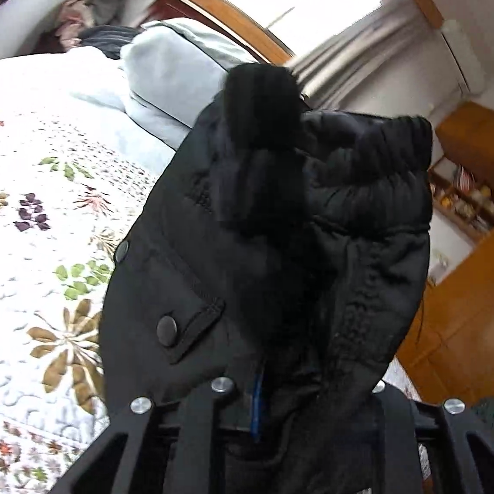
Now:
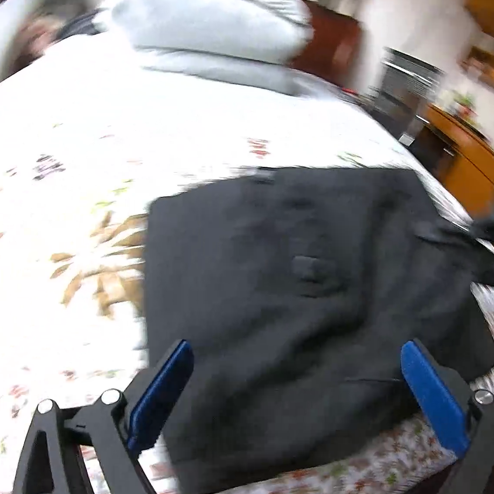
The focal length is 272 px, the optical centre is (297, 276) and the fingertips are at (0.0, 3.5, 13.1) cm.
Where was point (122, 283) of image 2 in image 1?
[93, 380]
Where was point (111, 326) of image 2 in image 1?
[90, 417]
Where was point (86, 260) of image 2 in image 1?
[64, 347]
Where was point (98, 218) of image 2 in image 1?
[72, 306]
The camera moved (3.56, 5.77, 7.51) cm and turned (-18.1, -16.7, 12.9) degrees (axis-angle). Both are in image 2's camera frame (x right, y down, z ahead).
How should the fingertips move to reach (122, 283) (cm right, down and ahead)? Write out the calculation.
Match in image 1: (93, 380)
Lens distortion: too large to triangulate
Estimated depth ≈ 18.9 cm
Right of the camera ≈ -14.4 cm
Down from the camera ≈ 0.6 cm
From the fingertips = (right, down, depth) - fingertips = (-14.4, 0.6, 18.9) - (0.0, 3.5, 13.1) = (-14.4, -2.9, 5.8) cm
Would the fingertips close on that exact spot? no
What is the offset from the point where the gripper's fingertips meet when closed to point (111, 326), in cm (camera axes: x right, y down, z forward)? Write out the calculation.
Match in image 1: (90, 417)
Lens distortion: too large to triangulate
Estimated depth ≈ 16.1 cm
Right of the camera ≈ -13.5 cm
Down from the camera ≈ 3.6 cm
From the fingertips = (right, down, depth) - fingertips = (-13.5, 3.6, 16.1) - (0.0, 3.5, 13.1) = (-13.5, 0.1, 3.0) cm
Would the fingertips close on that exact spot? no
